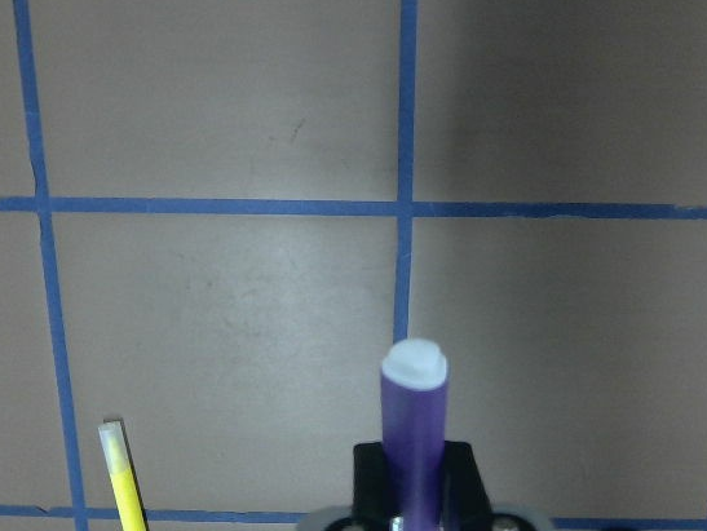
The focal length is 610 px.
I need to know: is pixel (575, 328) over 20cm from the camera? yes
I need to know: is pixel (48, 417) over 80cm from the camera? no
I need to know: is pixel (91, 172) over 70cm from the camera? no
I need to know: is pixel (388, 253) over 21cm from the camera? yes
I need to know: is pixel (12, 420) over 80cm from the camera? no
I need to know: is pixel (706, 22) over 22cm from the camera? yes
